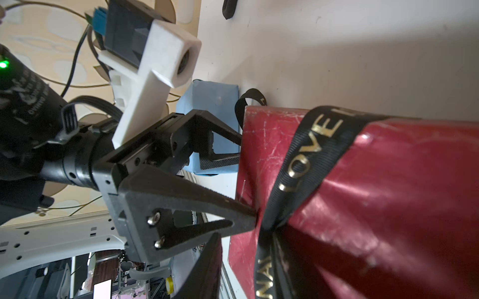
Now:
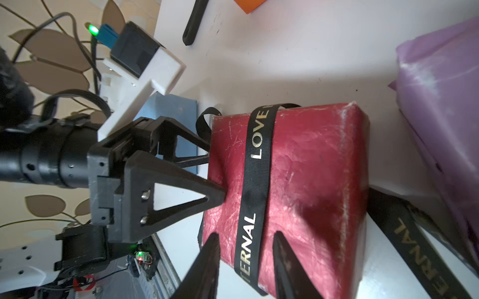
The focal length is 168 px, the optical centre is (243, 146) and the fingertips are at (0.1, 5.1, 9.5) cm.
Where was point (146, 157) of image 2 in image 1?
[148, 176]
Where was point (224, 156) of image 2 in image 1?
[255, 170]
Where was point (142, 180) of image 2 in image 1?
[142, 205]
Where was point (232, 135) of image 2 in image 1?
[267, 144]
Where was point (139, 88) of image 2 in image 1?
[140, 84]
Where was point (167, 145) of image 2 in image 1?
[200, 142]
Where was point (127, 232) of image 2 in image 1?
[143, 254]
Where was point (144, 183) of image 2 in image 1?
[145, 208]
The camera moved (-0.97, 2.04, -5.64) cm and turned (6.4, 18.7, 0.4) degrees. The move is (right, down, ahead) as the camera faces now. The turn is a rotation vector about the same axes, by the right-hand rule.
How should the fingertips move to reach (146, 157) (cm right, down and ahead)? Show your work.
Same point in image 1: (148, 176)
Lens distortion: small
Without the rotation = (148, 176) rotated by (-6.4, -18.7, -0.4) degrees = (50, 210)
Parallax in x = 50 - 146 = -96 px
Pixels from centre = 50 - 243 = -193 px
Depth = (focal length * move right - pixels from centre * move ahead) / parallax = (168 * (-0.97) - (-193) * (-5.64)) / (-96) = (-162.96 - 1088.52) / (-96) = -1251.48 / (-96) = 13.0 cm
Right of the camera = (x - centre x) * depth / focal length = (146 - 243) * 13.0 / 168 = -7.5 cm
Down from the camera = (y - centre y) * depth / focal length = (157 - 146) * 13.0 / 168 = 0.9 cm
Offset = (right, down, depth) - fingertips = (-7.5, 0.9, 13.0) - (0.1, 5.1, 9.5) = (-7.6, -4.2, 3.5) cm
Between the fingers? no
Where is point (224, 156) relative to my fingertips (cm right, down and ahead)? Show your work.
Same point in image 1: (255, 170)
Lens distortion: small
Without the rotation = (255, 170) rotated by (-6.4, -18.7, -0.4) degrees = (199, 191)
Parallax in y = 191 - 156 = 35 px
Pixels from centre = 191 - 146 = 45 px
Depth = (focal length * move down - pixels from centre * move ahead) / parallax = (168 * 2.04 - 45 * (-5.64)) / 35 = (342.72 - (-253.8)) / 35 = 596.52 / 35 = 17.0 cm
Right of the camera = (x - centre x) * depth / focal length = (224 - 243) * 17.0 / 168 = -1.9 cm
Down from the camera = (y - centre y) * depth / focal length = (156 - 146) * 17.0 / 168 = 1.0 cm
Offset = (right, down, depth) - fingertips = (-1.9, 1.0, 17.0) - (0.1, 5.1, 9.5) = (-2.0, -4.1, 7.5) cm
Between the fingers? no
